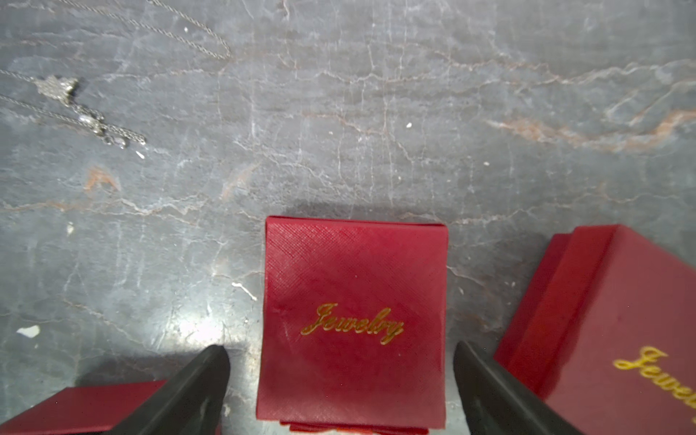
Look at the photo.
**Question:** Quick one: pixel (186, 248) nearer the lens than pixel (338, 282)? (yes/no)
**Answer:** No.

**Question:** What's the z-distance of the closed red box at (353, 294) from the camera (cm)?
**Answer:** 10.6 centimeters.

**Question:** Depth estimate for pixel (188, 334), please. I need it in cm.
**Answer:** 12.9 centimeters.

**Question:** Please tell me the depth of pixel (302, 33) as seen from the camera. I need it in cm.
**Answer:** 13.9 centimeters.

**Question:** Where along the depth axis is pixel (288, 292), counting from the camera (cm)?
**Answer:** 10.8 centimeters.

